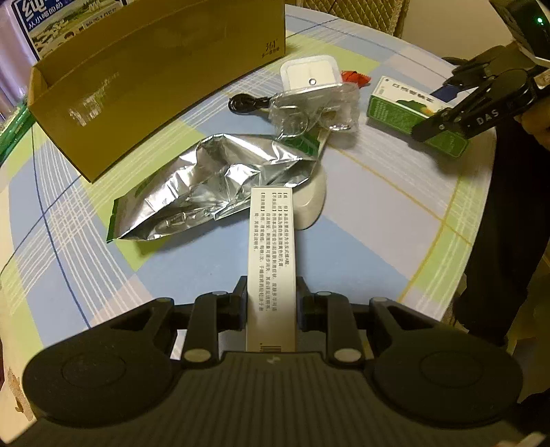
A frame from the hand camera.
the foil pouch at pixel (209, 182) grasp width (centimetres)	6.1
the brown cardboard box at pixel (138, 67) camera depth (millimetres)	196
